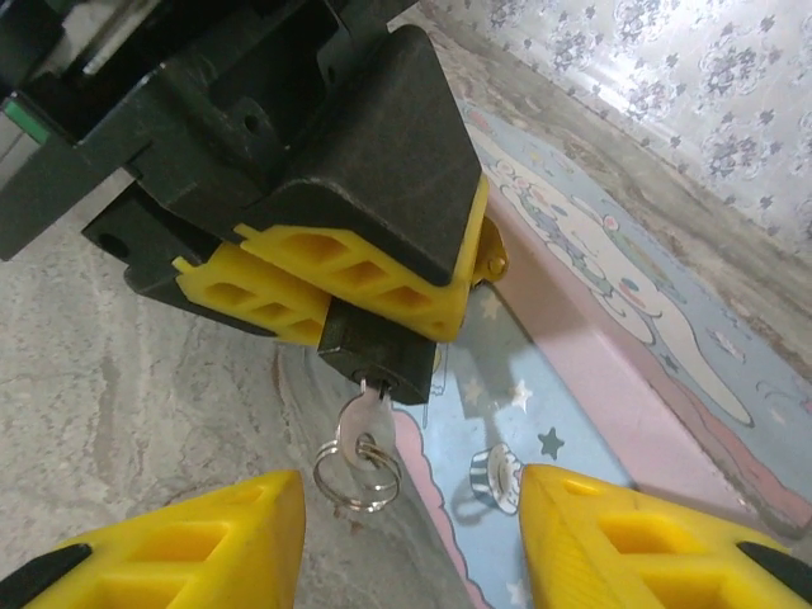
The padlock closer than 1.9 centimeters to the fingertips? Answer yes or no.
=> No
